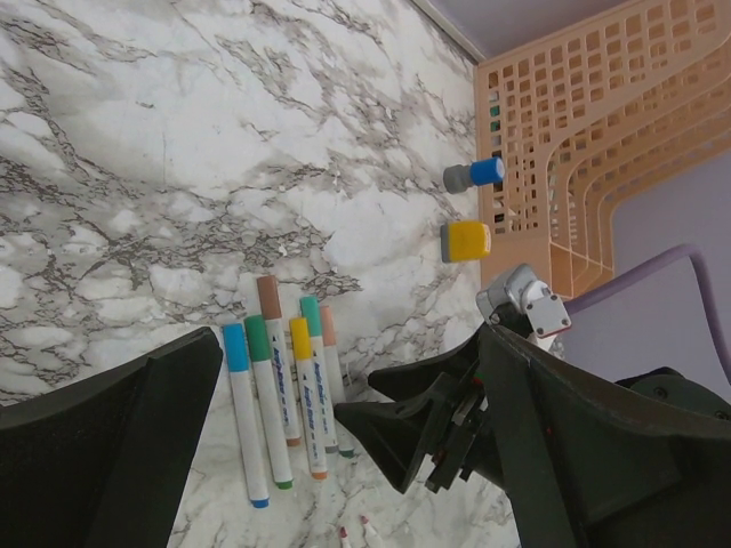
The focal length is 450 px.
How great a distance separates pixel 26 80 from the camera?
0.718 feet

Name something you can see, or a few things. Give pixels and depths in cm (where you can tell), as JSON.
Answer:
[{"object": "peach rack", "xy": [572, 137]}, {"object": "blue-topped bottle", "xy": [475, 174], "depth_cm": 50.0}, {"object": "yellow bottle", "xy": [466, 241], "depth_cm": 48.7}]

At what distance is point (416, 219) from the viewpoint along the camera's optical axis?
0.472 metres

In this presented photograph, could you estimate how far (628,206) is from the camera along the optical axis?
2.560 feet

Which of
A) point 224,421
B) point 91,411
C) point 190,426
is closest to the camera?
point 91,411

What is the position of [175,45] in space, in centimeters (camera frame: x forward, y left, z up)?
(28.0, 12.3, 14.8)

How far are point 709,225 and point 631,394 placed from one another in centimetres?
79.2

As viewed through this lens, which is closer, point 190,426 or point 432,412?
point 190,426

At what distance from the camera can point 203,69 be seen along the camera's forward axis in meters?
0.294

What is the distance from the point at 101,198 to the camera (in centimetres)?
24.0

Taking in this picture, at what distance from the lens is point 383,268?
42.4cm

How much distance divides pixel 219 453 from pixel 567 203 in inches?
20.40

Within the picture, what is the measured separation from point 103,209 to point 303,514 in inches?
9.75

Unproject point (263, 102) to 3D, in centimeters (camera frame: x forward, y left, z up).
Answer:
(33.0, 7.9, 13.2)

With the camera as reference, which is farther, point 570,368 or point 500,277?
point 500,277

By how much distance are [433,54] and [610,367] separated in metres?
0.599

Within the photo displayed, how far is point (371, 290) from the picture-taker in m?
0.408

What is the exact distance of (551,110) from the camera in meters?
0.538
